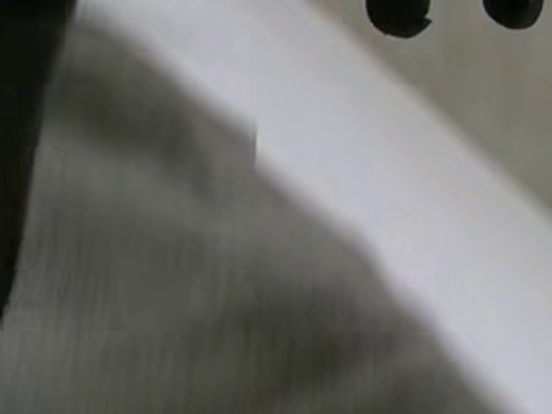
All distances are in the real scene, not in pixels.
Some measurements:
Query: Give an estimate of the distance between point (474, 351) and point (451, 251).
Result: 0.106 meters
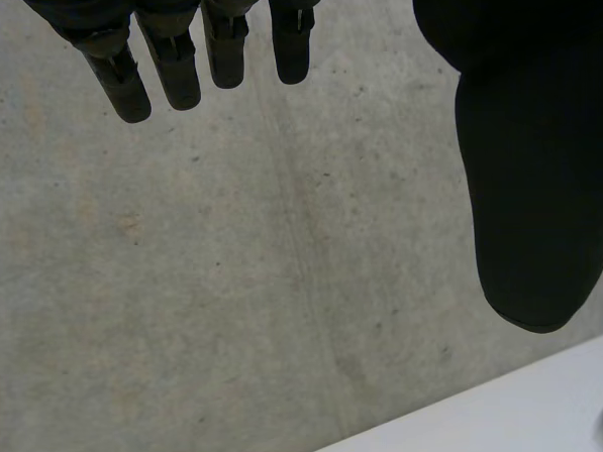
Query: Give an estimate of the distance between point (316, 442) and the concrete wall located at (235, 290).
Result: 0.268 meters
